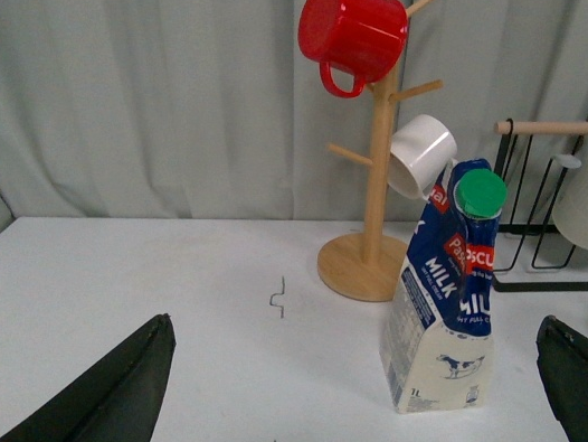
<question>Tell which is farther away: the milk @ [444, 295] or the spot at pixel [95, 100].</question>
<answer>the spot at pixel [95, 100]</answer>
<question>Find the distance between the spot at pixel [266, 385] and the milk @ [444, 295].</question>
<answer>about 7.1 inches</answer>
<question>please estimate depth for the spot at pixel [189, 236]</question>
<answer>about 24.2 inches</answer>
<question>From the camera, how far is the spot at pixel [6, 5]?</question>
<answer>about 18.9 inches</answer>
<question>which is nearer, the spot at pixel [1, 18] or the spot at pixel [266, 385]</question>
<answer>the spot at pixel [266, 385]</answer>
<question>Estimate how far the spot at pixel [95, 100] lies from the spot at pixel [208, 233] in the physical scene.</question>
<answer>about 8.5 inches</answer>
